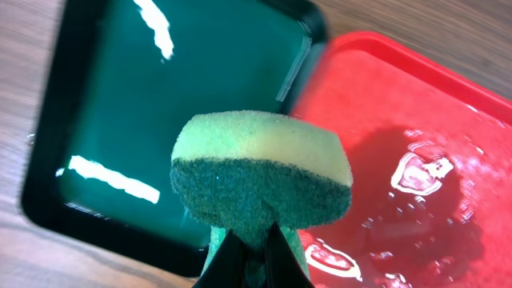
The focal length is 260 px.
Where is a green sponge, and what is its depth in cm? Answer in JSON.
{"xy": [260, 171], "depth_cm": 7.9}
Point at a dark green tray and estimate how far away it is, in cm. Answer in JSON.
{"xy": [126, 91], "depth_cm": 23.8}
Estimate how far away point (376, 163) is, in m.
0.267
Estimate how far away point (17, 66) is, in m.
0.231
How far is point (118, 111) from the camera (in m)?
0.243
